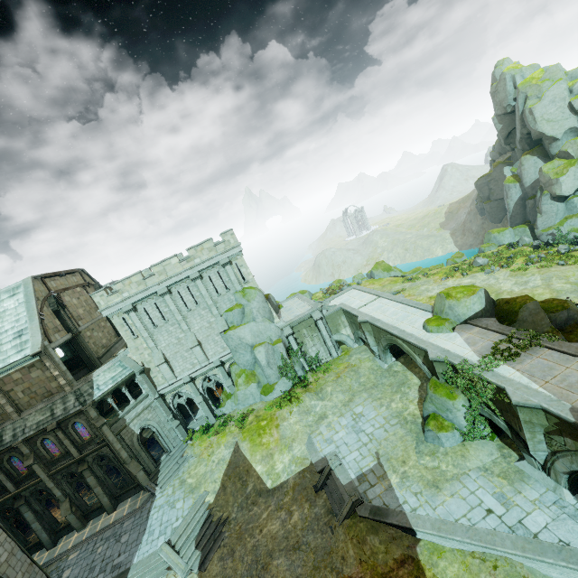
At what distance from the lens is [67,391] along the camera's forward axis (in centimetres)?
2384

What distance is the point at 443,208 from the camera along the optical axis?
78.5 metres

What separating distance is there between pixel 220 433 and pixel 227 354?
7.20 meters

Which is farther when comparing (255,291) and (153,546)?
(255,291)

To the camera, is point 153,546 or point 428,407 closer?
point 428,407

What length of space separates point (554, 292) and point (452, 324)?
14347mm

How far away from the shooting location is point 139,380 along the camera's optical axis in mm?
27188

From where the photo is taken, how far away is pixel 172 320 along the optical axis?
1094 inches

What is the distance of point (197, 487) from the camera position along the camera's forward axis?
75.8 ft

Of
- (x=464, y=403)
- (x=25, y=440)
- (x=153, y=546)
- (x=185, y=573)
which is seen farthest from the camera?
(x=25, y=440)

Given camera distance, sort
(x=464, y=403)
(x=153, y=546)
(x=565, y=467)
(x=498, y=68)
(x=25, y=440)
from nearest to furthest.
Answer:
(x=565, y=467), (x=464, y=403), (x=153, y=546), (x=25, y=440), (x=498, y=68)

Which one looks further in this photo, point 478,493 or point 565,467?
point 478,493

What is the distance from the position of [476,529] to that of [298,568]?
9446mm

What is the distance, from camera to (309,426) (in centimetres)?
2378

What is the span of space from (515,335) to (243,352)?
21.2 metres

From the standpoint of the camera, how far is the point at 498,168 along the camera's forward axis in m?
56.7

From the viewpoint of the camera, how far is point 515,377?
13.9 metres

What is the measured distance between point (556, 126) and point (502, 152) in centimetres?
3099

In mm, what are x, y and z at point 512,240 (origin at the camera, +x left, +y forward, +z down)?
(-29874, 38625, -6458)

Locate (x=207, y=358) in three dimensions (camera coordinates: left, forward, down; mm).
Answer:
(8118, 28703, 6862)

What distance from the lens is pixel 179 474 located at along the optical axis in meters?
25.5

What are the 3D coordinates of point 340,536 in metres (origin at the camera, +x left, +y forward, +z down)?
(-2.83, 16.02, 13.74)

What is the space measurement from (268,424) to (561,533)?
1837 cm
